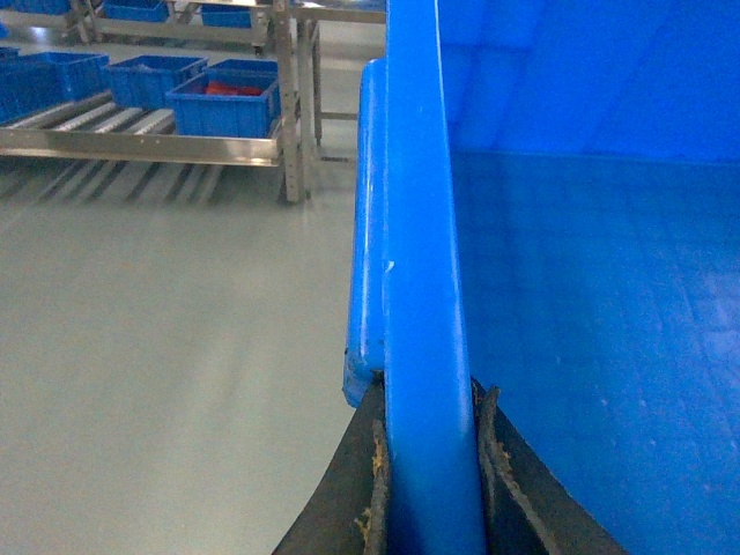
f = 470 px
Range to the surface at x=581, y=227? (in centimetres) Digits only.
29.5

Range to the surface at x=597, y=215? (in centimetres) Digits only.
29.8

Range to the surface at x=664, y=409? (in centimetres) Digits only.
24.1

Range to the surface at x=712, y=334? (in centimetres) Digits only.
27.0

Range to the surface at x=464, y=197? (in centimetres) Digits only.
30.9

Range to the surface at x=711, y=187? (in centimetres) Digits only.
32.2

